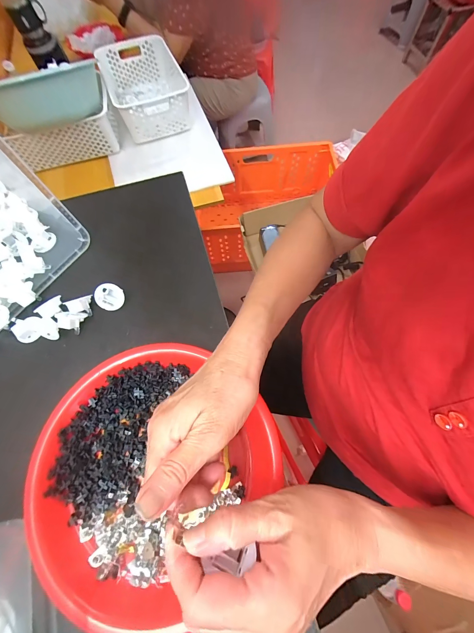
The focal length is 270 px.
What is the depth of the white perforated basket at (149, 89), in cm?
81.1
